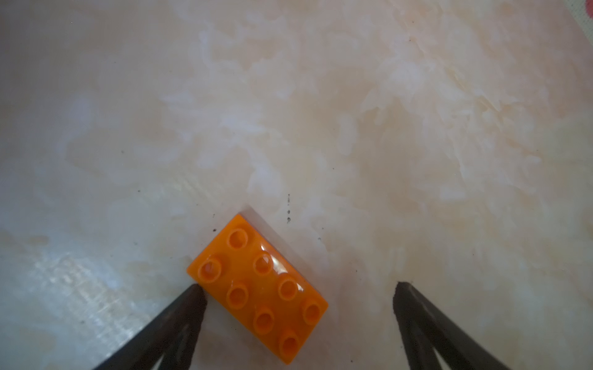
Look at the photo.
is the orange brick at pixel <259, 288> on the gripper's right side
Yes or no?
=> no
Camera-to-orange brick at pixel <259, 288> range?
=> 9.2 cm
